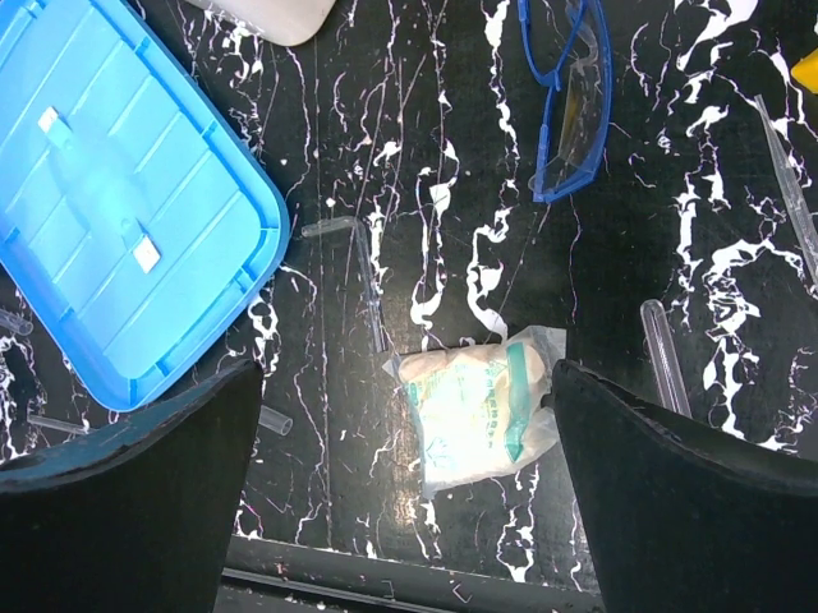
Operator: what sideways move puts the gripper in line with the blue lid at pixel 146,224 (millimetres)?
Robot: Maybe 209 millimeters left.
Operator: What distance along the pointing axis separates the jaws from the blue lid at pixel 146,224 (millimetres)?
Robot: The blue lid at pixel 146,224: 226 millimeters.
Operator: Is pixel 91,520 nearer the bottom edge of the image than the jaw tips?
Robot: Yes.
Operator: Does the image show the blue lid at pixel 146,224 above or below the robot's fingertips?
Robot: The blue lid at pixel 146,224 appears above the robot's fingertips in the image.
